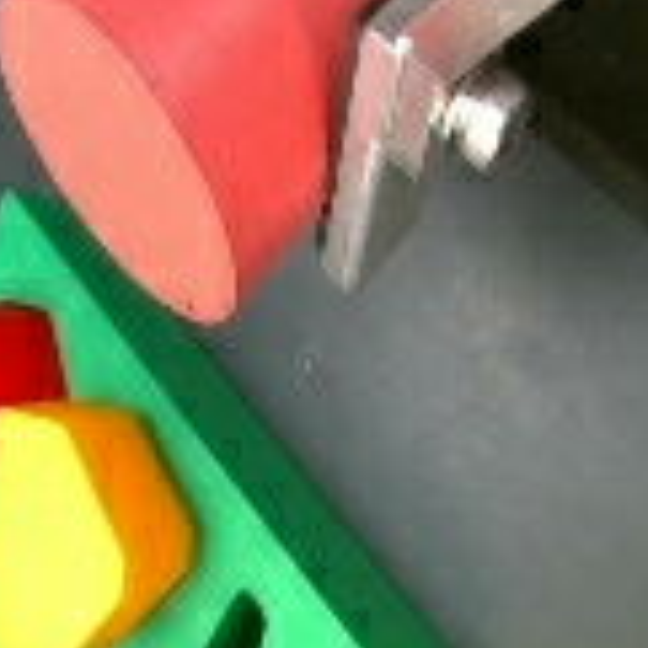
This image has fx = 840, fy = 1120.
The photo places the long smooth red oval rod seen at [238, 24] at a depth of five inches.
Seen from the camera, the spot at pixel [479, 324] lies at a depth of twelve inches.
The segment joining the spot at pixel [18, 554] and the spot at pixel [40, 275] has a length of four inches.
